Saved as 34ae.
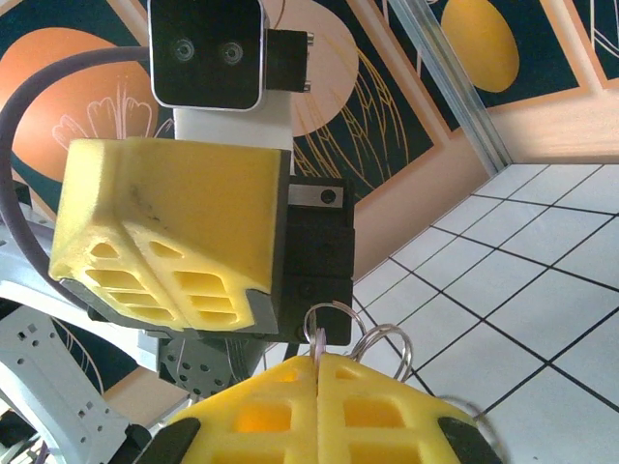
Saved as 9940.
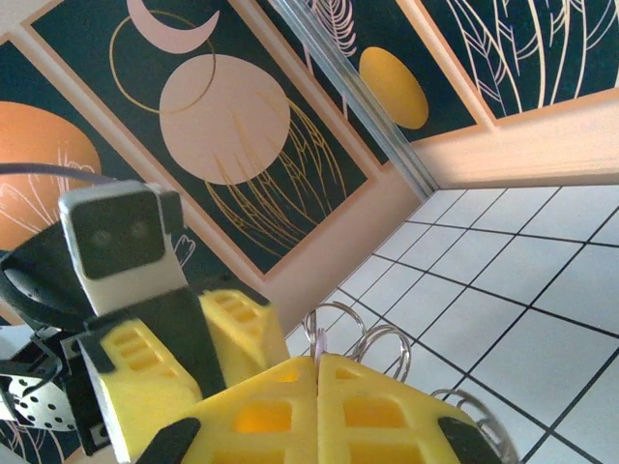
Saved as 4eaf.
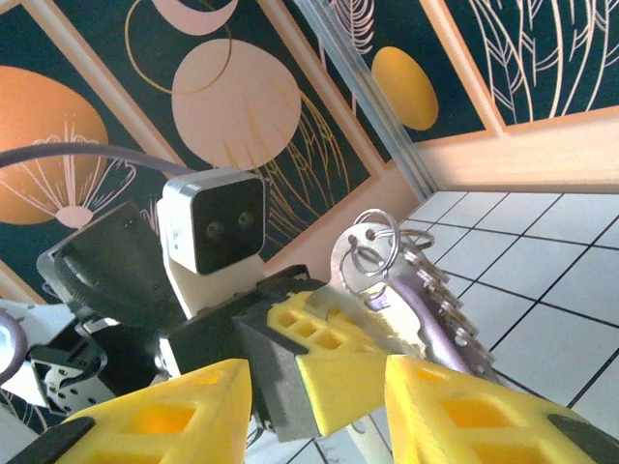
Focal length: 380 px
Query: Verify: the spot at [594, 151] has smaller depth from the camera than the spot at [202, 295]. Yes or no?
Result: No
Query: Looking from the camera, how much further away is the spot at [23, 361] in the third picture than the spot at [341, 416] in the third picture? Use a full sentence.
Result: Seen from the camera, the spot at [23, 361] in the third picture lies further off than the spot at [341, 416] in the third picture by about 123 mm.
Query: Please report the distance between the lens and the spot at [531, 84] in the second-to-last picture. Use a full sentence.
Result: The camera sees the spot at [531, 84] in the second-to-last picture at a depth of 481 mm.
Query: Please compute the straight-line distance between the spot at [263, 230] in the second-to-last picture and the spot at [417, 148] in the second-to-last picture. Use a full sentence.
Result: The real-world distance between the spot at [263, 230] in the second-to-last picture and the spot at [417, 148] in the second-to-last picture is approximately 369 mm.
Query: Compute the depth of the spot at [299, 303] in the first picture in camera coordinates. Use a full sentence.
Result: The spot at [299, 303] in the first picture has a depth from the camera of 137 mm.
